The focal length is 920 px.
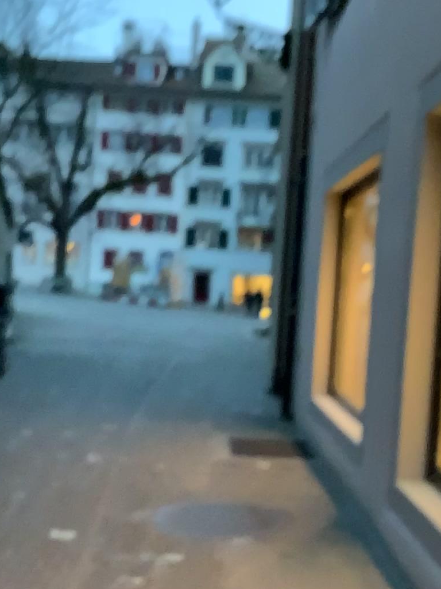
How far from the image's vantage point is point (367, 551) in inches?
169

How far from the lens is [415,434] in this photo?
167 inches

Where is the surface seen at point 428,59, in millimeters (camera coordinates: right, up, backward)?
(903, 1017, -4025)

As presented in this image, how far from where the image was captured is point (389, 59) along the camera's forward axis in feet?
15.9

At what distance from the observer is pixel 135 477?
16.3 feet

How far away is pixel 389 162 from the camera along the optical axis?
4631 mm

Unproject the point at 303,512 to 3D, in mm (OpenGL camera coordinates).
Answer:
(430, -1129, -4723)

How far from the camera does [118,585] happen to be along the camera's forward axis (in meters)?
3.74

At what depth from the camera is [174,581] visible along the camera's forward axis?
12.6 feet

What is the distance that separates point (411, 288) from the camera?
168 inches

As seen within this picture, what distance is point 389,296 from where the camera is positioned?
449 cm

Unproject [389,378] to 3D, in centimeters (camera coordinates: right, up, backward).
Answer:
(81, -40, -438)
